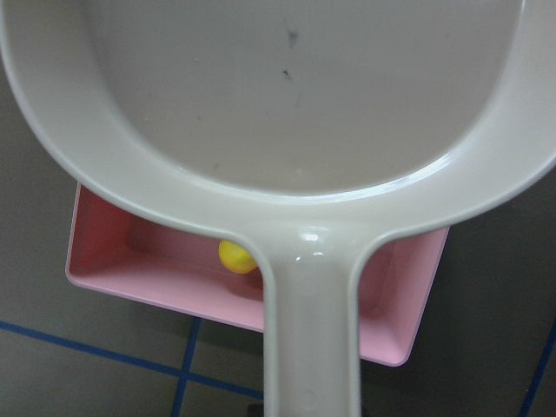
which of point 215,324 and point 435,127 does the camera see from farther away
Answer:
Point 215,324
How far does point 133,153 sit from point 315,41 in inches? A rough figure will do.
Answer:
Approximately 4 inches
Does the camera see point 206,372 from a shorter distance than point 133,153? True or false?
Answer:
False
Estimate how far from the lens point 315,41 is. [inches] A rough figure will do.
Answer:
Approximately 7 inches
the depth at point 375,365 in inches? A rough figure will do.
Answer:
Approximately 19 inches
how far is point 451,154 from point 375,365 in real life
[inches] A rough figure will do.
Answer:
Approximately 14 inches
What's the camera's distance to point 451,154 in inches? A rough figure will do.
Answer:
Approximately 7 inches
